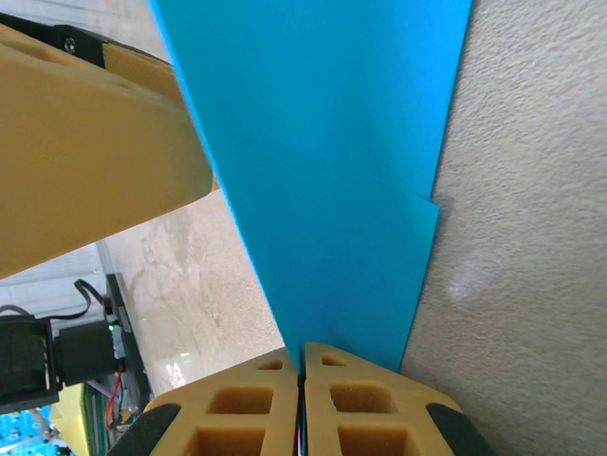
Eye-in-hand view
Q: How much is the distance from pixel [514, 332] to pixel [561, 142]? Give it in millimetres. Format: JSON
A: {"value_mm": 30}
Q: So how far away from us is pixel [561, 142] in this picture? Give it in millimetres. Format: JSON
A: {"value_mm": 52}
Q: depth of pixel [140, 238]
Give it in millimetres. Format: JSON
A: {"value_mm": 319}
Q: Please verify whether the lens is less than 100 mm from pixel [514, 332]. Format: JSON
A: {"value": true}
